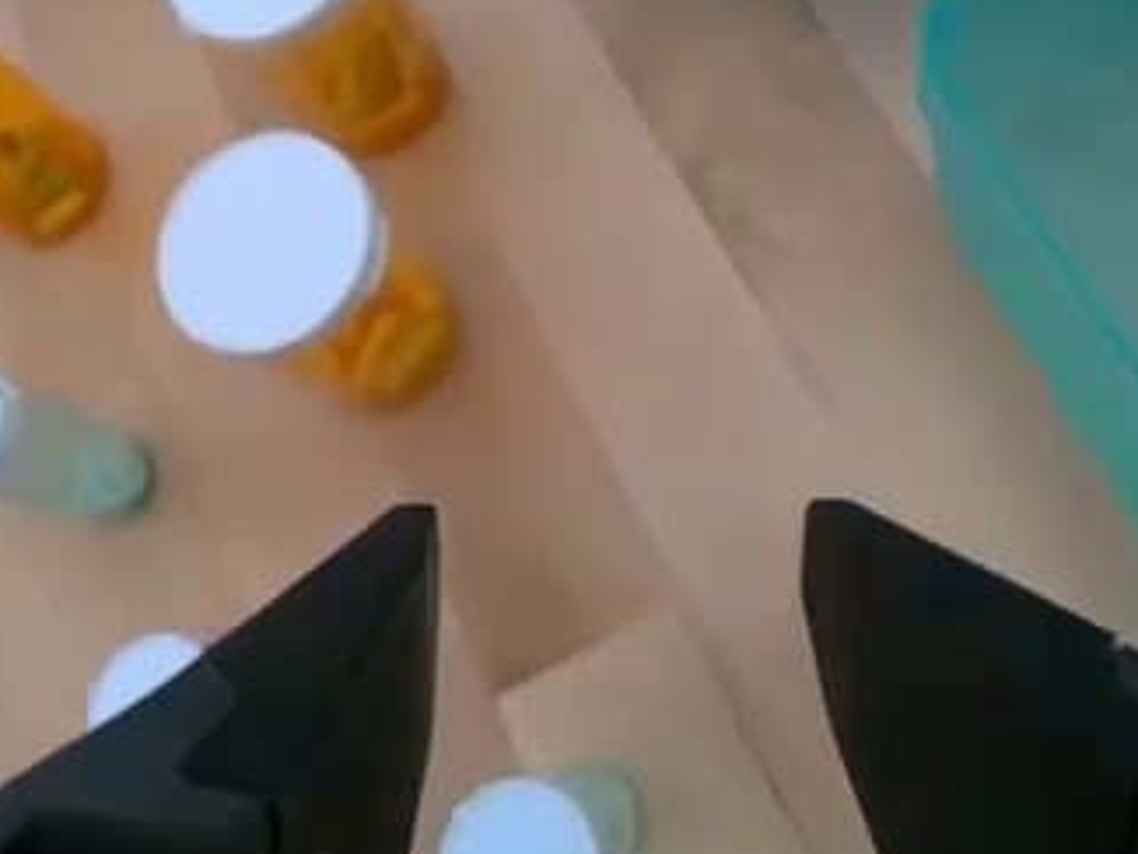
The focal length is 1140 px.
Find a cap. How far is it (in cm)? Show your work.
Position in the image: (274, 225)
Endpoints: (182, 329), (348, 164)
Apparent size = √((348 - 182)² + (329 - 164)²) = 234 px
True size ≈ 4.2 cm
Depth = focal length · true size / apparent size = 1140 · 4.2 / 234 = 20.5 cm
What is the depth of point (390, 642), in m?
0.080
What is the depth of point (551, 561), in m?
0.244
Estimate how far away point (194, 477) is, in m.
0.271
